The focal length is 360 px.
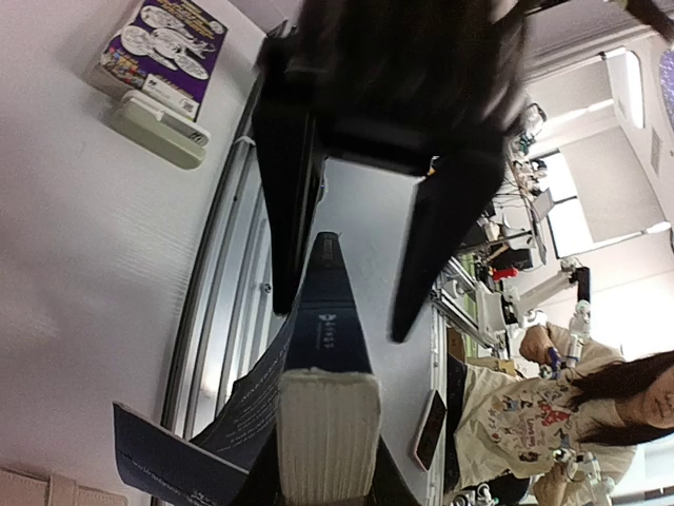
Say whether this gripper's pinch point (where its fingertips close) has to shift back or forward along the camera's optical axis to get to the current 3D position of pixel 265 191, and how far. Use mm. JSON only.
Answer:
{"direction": "forward", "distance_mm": 30}

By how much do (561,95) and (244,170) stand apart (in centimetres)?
561.1

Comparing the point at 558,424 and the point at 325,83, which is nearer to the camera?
the point at 325,83

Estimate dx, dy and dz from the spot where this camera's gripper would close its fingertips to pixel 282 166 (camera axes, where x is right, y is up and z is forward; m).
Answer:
(-0.016, 0.079, 0.026)

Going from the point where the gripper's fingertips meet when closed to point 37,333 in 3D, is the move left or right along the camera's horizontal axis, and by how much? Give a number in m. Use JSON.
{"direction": "left", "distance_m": 0.218}

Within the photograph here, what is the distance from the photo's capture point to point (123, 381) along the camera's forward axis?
0.247 meters

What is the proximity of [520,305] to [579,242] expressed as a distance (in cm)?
465.8

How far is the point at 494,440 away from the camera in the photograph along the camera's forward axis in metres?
0.787

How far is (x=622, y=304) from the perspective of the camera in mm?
3530

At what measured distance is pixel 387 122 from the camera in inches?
4.51

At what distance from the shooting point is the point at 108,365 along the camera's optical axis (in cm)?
24.1

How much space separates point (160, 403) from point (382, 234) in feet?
1.541

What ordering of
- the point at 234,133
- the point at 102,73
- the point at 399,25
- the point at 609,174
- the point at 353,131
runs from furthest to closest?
the point at 609,174 > the point at 234,133 > the point at 102,73 > the point at 353,131 > the point at 399,25

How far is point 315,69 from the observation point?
111 millimetres

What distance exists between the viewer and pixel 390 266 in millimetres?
630

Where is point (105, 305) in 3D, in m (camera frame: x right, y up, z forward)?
(-0.182, -0.048, 0.253)

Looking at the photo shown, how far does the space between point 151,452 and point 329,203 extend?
449 millimetres

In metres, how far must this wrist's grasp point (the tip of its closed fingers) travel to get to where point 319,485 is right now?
0.038

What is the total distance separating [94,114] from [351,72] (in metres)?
0.294

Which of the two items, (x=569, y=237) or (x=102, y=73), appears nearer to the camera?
(x=102, y=73)

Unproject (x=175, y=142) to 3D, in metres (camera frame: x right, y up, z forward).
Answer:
(-0.149, 0.101, 0.318)

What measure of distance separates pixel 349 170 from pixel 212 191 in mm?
290

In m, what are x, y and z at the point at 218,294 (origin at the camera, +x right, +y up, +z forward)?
(-0.107, -0.047, 0.336)

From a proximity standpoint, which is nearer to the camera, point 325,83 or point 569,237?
point 325,83

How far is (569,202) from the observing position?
15.176ft

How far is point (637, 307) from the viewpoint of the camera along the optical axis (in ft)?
11.042

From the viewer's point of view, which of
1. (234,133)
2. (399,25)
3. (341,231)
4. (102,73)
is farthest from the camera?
(341,231)
